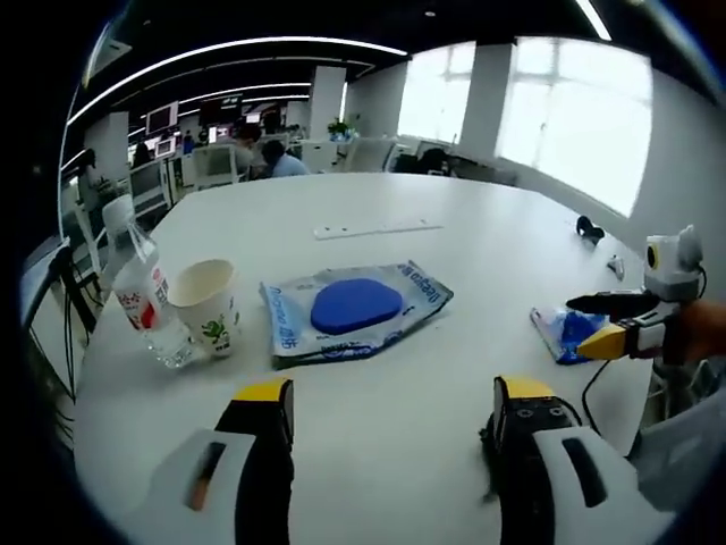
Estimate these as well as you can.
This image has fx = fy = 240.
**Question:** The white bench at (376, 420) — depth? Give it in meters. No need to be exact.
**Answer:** 0.18 meters

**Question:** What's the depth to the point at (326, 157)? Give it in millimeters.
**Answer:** 2744 millimeters

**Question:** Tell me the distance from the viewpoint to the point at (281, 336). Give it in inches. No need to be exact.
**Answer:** 9 inches

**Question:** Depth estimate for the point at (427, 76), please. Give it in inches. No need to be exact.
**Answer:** 117 inches

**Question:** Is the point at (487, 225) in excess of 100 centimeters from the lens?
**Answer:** Nope

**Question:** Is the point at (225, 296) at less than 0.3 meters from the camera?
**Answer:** Yep

